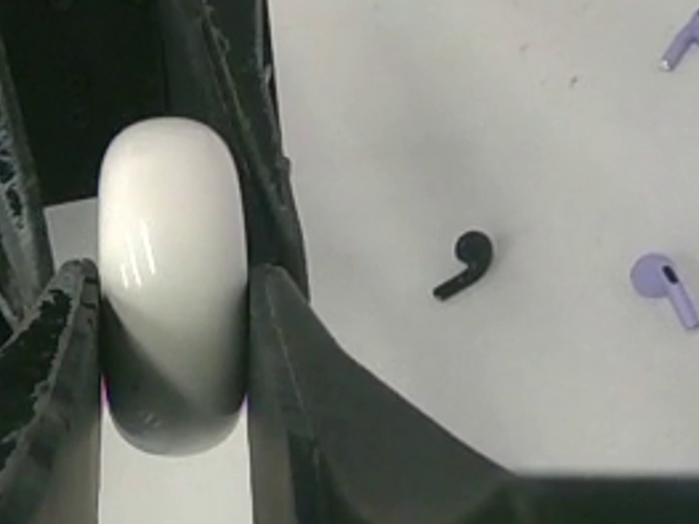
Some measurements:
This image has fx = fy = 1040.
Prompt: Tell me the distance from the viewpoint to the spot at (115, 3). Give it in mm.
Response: around 207 mm

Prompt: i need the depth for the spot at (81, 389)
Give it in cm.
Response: around 10.5 cm

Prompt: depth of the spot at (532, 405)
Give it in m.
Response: around 0.400 m

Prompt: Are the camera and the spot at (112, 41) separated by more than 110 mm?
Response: yes

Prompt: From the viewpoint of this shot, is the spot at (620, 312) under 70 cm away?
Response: yes

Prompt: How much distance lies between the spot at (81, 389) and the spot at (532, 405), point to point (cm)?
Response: around 31.2 cm

